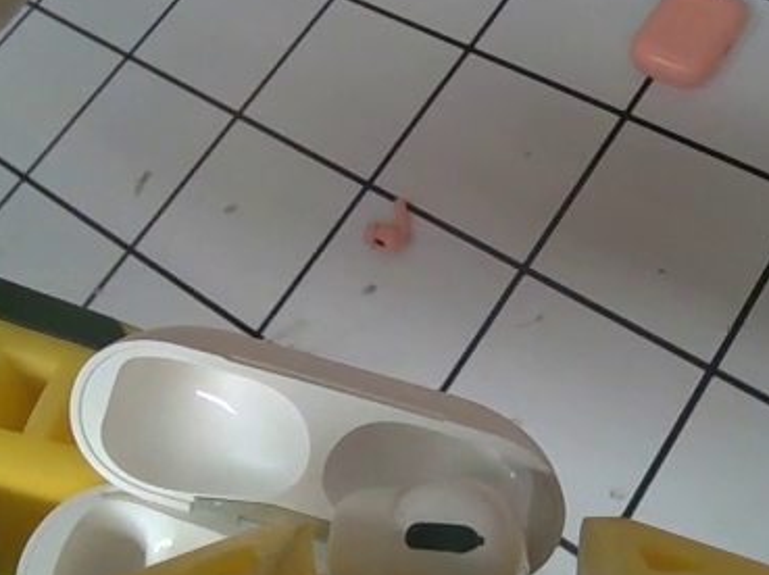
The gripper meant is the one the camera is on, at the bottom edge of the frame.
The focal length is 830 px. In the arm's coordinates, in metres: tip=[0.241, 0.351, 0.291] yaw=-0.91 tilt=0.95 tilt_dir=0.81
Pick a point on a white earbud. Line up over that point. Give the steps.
White earbud: pixel (430, 544)
Going straight down, the gripper lands at: (444, 564)
Gap right in the picture ≈ -0.002 m
Gap up in the picture ≈ 0.001 m
Picture right, in the arm's axes = (cos(yaw), sin(yaw)) = (cos(-0.91), sin(-0.91)) = (0.614, -0.790)
Picture up, in the arm's axes = (-sin(yaw), cos(yaw)) = (0.790, 0.614)
Move = gap right × picture right + gap up × picture up = -0.002 × (0.614, -0.790) + 0.001 × (0.790, 0.614) = (0.000, 0.002) m
New position = tip + move = (0.241, 0.351) + (0.000, 0.002) = (0.241, 0.353) m
Length of the move = √(0.000² + 0.002²) = 0.002 m
Lined up before moving (within 0.02 m)? 0.002 < 0.02, so yes
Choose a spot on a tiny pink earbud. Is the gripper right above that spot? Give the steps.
Tiny pink earbud: pixel (386, 230)
Going straight down, the gripper lands at: (444, 564)
Gap right in the picture ≈ -0.081 m
Gap up in the picture ≈ 0.196 m
Picture right, in the arm's axes = (cos(yaw), sin(yaw)) = (cos(-0.91), sin(-0.91)) = (0.614, -0.790)
Picture up, in the arm's axes = (-sin(yaw), cos(yaw)) = (0.790, 0.614)
Move = gap right × picture right + gap up × picture up = -0.081 × (0.614, -0.790) + 0.196 × (0.790, 0.614) = (0.105, 0.184) m
New position = tip + move = (0.241, 0.351) + (0.105, 0.184) = (0.346, 0.535) m
Length of the move = √(0.105² + 0.184²) = 0.212 m
Lined up (within 0.02 m)? 0.212 ≥ 0.02, so no
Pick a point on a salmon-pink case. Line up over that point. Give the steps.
Salmon-pink case: pixel (688, 32)
Going straight down, the gripper lands at: (444, 564)
Gap right in the picture ≈ 0.082 m
Gap up in the picture ≈ 0.283 m
Picture right, in the arm's axes = (cos(yaw), sin(yaw)) = (cos(-0.91), sin(-0.91)) = (0.614, -0.790)
Picture up, in the arm's axes = (-sin(yaw), cos(yaw)) = (0.790, 0.614)
Move = gap right × picture right + gap up × picture up = 0.082 × (0.614, -0.790) + 0.283 × (0.790, 0.614) = (0.274, 0.109) m
New position = tip + move = (0.241, 0.351) + (0.274, 0.109) = (0.515, 0.460) m
Length of the move = √(0.274² + 0.109²) = 0.295 m
Lined up before moving (within 0.02 m)? 0.295 ≥ 0.02, so no
